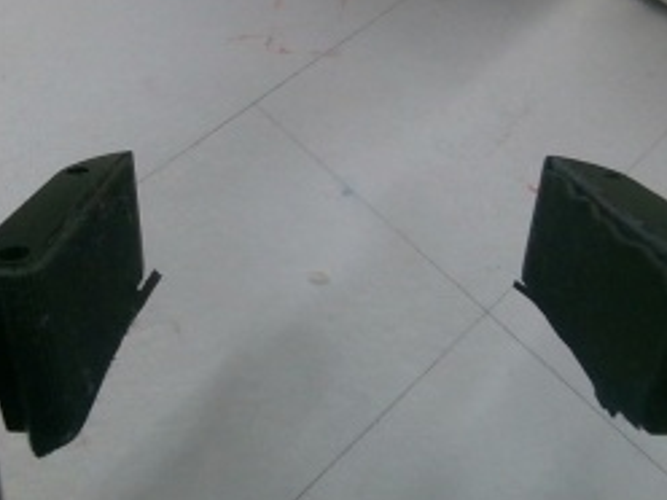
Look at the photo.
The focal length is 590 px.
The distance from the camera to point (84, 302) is 8.3 cm.
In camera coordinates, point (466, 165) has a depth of 17.0 cm.
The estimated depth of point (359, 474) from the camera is 13.0 cm.
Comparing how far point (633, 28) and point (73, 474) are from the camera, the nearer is point (73, 474).
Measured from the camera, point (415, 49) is 19.1 cm away.
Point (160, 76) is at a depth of 18.2 cm.
